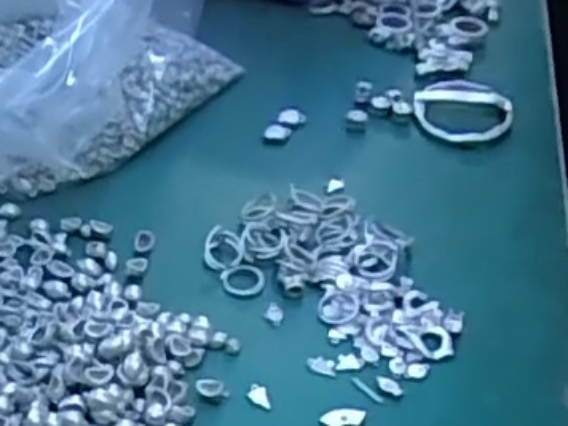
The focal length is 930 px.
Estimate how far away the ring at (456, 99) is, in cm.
58.1
